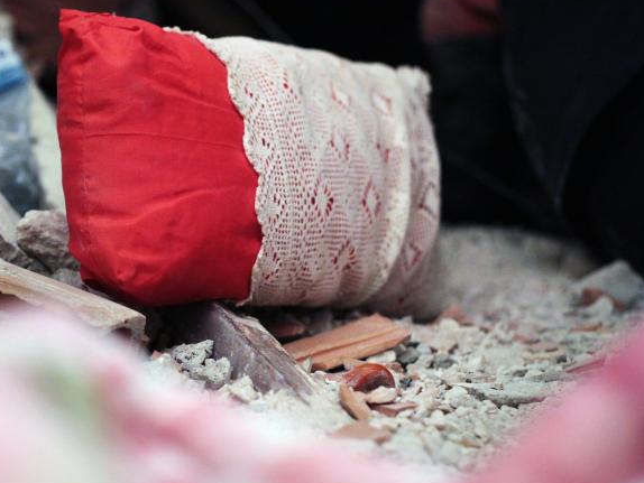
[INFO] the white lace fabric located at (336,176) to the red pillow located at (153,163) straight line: 0.2 m
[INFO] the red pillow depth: 1.2 m
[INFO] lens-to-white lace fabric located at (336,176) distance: 1.3 m
